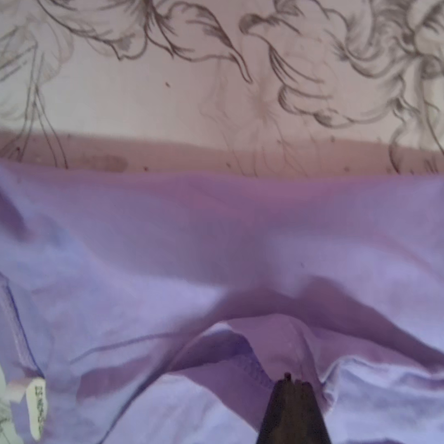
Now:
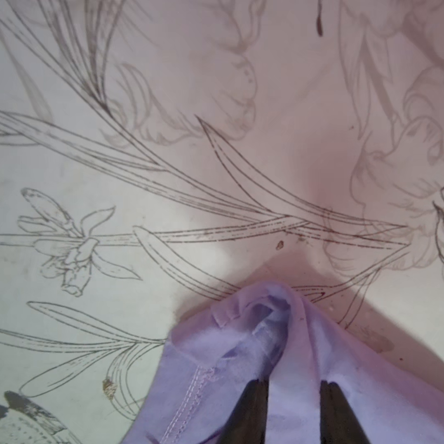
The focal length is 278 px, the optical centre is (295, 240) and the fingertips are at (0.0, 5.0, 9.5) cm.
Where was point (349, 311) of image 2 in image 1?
[54, 151]
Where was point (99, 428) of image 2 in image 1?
out of view
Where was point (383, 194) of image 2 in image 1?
out of view
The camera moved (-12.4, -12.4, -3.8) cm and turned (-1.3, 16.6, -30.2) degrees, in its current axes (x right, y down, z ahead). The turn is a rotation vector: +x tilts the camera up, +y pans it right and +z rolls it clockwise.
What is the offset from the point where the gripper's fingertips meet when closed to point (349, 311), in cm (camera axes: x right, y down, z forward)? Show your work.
In image 1: (54, 151)
Lens distortion: small
Without the rotation = (54, 151) rotated by (1.3, -16.6, 30.2) degrees = (-16, -63)
Parallax in y = -63 − 311 = -374 px
Pixels from centre = -63 − 240 = -303 px
Depth = (focal length × move down − pixels from centre × move ahead) / parallax = (278 × (-12.4) − (-303) × (-3.8)) / (-374) = (-3447.2 − 1151.4) / (-374) = -4598.6 / (-374) = 12.3 cm
Right of the camera = (x − centre x) × depth / focal length = (349 − 295) × 12.3 / 278 = 2.4 cm
Down from the camera = (y − centre y) × depth / focal length = (311 − 240) × 12.3 / 278 = 3.1 cm
Offset = (right, down, depth) − fingertips = (2.4, 3.1, 12.3) − (0.0, 5.0, 9.5) = (2.4, -1.9, 2.8) cm
Between the fingers? no
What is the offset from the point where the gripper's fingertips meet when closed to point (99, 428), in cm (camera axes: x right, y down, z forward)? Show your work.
In image 1: out of view, so can't triangulate
Depth by eye ≈ 13.4 cm
Right of the camera ≈ -9.4 cm
Down from the camera ≈ 8.5 cm
Offset = (right, down, depth) − fingertips = (-9.4, 8.5, 13.4) − (0.0, 5.0, 9.5) = (-9.4, 3.5, 3.9) cm
Between the fingers? no
